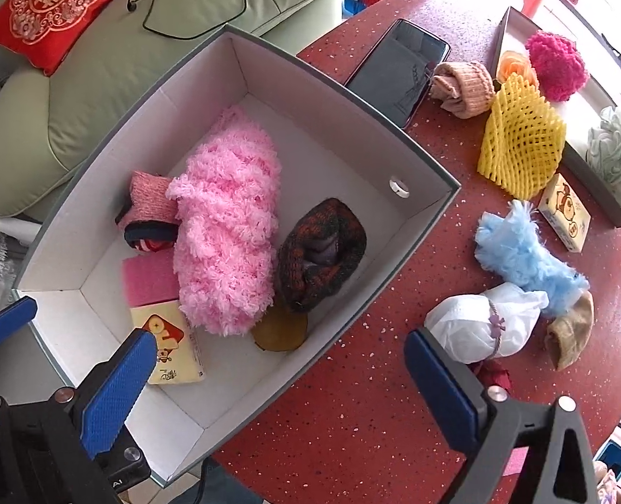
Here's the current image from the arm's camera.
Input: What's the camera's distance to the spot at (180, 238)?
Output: It's 7.8 inches away.
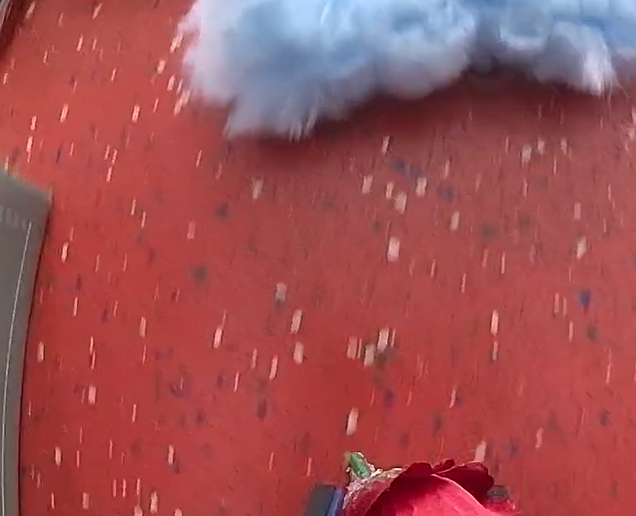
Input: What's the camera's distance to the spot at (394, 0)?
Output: It's 4.2 inches away.
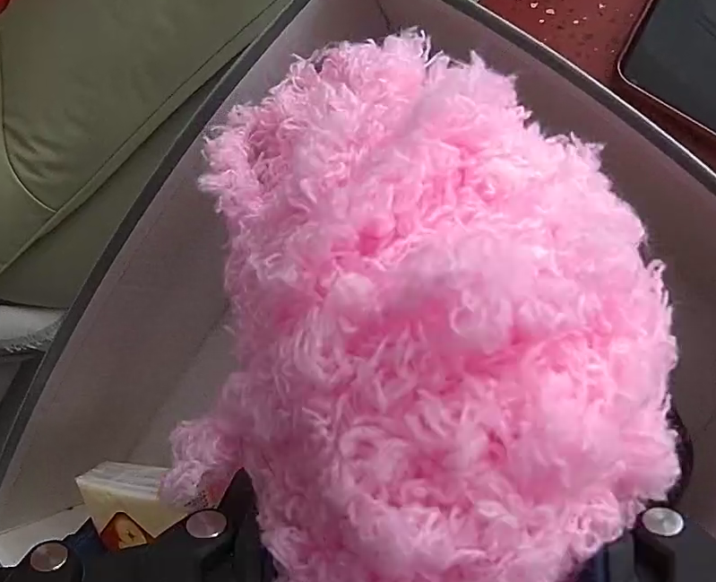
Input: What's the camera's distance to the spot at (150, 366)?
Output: It's 9.1 inches away.
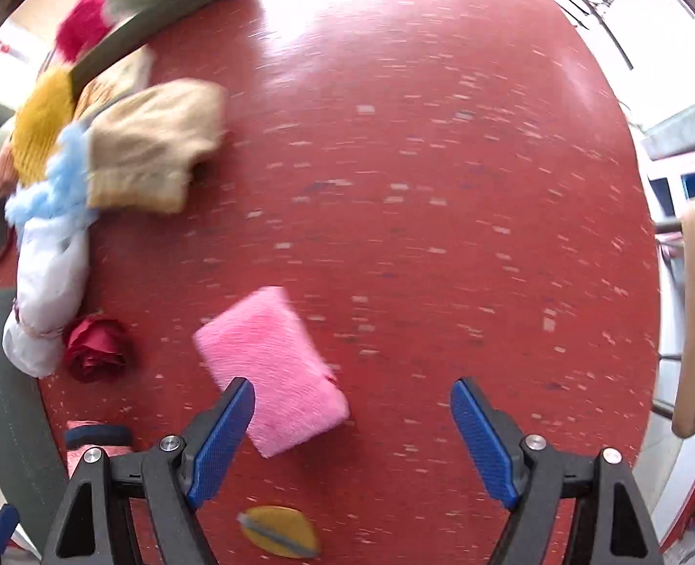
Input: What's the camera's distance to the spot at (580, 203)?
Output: It's 5.3 inches away.
